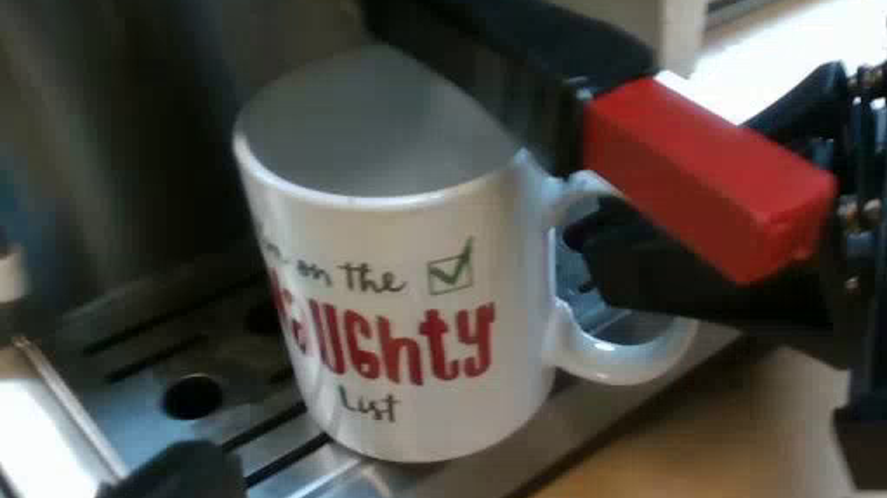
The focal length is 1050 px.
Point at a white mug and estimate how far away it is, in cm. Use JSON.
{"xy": [407, 222], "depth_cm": 24.9}
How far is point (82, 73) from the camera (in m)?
0.308
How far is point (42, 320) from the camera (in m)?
0.341
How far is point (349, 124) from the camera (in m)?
0.301
